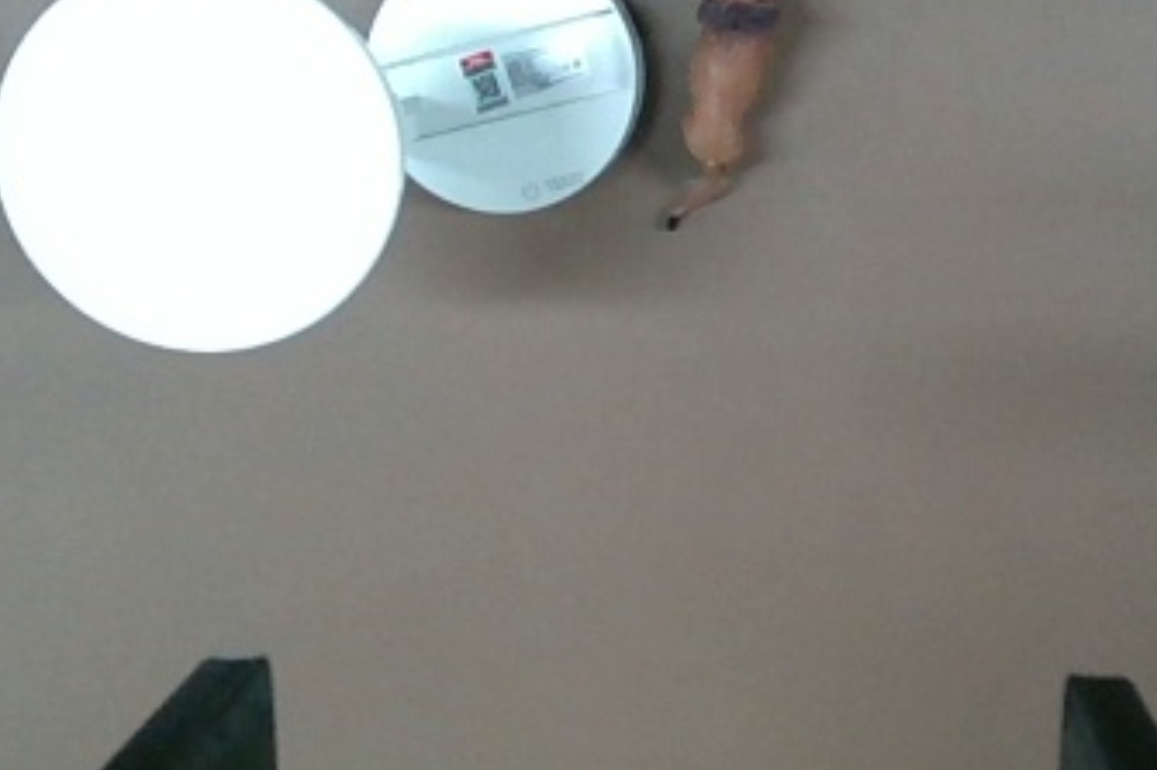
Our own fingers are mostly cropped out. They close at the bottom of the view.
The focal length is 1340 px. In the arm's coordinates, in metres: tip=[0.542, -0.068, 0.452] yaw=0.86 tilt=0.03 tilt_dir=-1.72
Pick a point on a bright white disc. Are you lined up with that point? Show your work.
Bright white disc: at (195, 126)
Where the gripper would land: (756, 278)
Offset right in the image ~ -0.156 m
Offset up in the image ~ 0.077 m
Image right, in the arm's axes = (cos(yaw), sin(yaw)) = (cos(0.86), sin(0.86)) = (0.652, 0.758)
Image up, in the arm's axes = (-sin(yaw), cos(yaw)) = (-0.758, 0.652)
Move = offset right * image right + offset up * image up = -0.156 * (0.652, 0.758) + 0.077 * (-0.758, 0.652) = (-0.160, -0.068) m
Target = tip + move = (0.542, -0.068) + (-0.160, -0.068) = (0.382, -0.136) m
Length of the move = sqrt((-0.160)**2 + (-0.068)**2) = 0.174 m
Lined up (within 0.02 m)? 0.174 >= 0.02, so no
